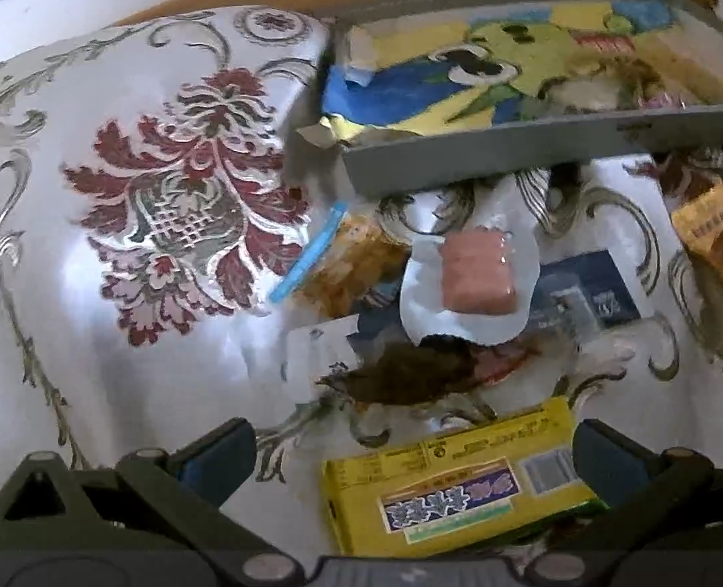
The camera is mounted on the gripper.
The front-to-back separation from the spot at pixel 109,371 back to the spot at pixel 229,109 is 9.7 cm.
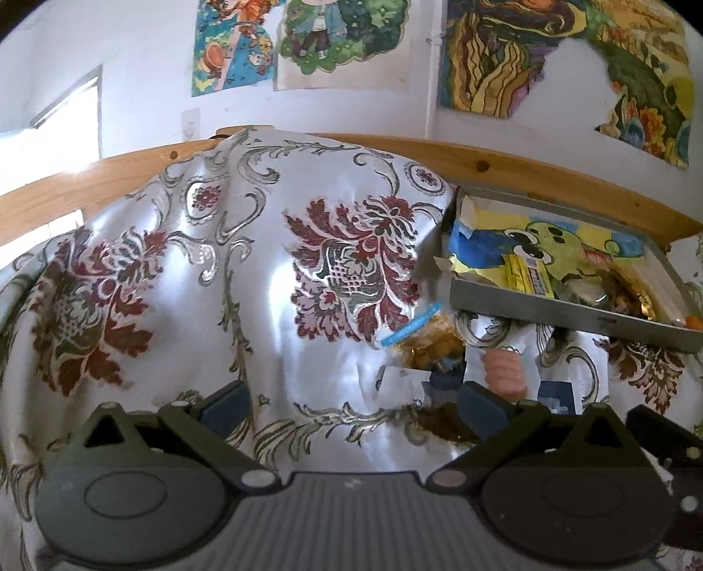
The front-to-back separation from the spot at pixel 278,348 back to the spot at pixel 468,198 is 22.9 cm.
